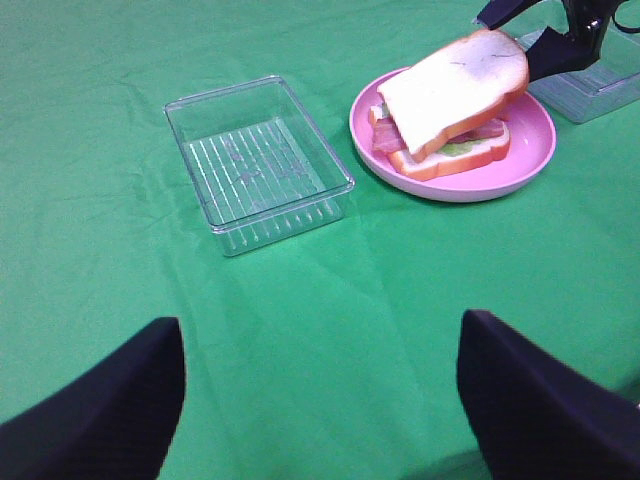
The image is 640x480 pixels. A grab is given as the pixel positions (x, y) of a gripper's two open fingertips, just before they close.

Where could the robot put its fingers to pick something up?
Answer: [[290, 153], [339, 144]]

